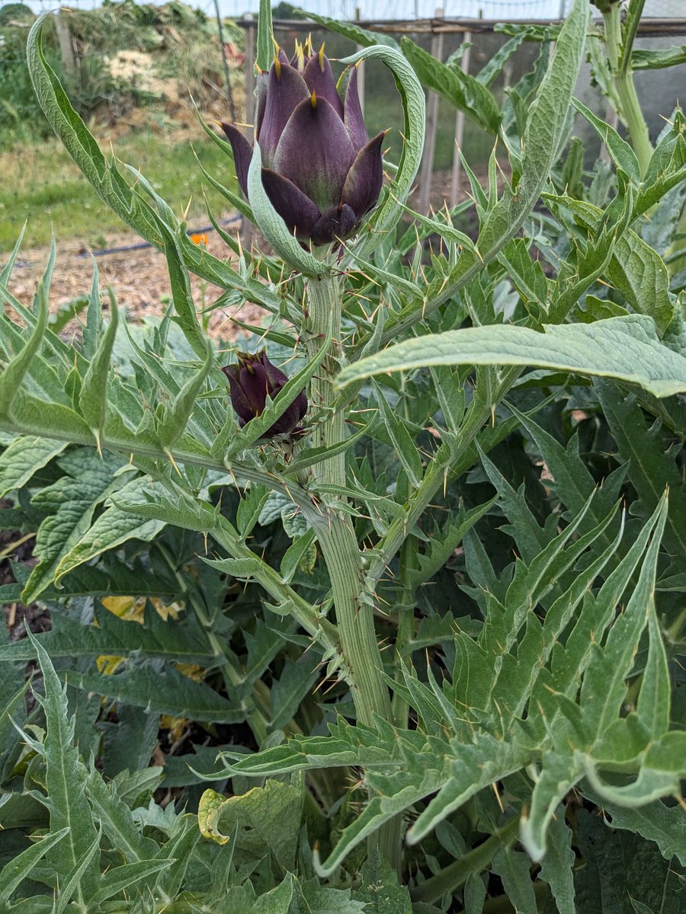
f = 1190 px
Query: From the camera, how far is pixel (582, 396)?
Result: 1.24 meters
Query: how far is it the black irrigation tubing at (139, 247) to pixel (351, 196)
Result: 2.58 meters
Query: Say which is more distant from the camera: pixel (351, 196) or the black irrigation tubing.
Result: the black irrigation tubing
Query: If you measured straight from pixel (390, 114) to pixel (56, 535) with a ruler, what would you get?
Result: 2.01 meters
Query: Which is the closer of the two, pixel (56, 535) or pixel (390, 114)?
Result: pixel (56, 535)
